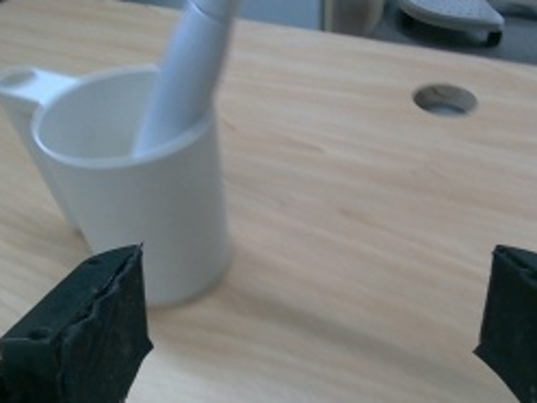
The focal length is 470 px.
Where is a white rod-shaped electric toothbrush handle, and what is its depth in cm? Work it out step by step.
Pixel: (180, 98)
Opposite edges: (162, 61), (215, 79)
Span in pixels = √((215 − 162)² + (79 − 61)²) = 56 px
Physical span ≈ 2.1 cm
Distance from the camera = focal length × physical span ÷ span in pixels = 470 × 2.1 ÷ 56 = 17.6 cm
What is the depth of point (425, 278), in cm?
25.1
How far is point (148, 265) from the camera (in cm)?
22.2
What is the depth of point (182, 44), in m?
0.176
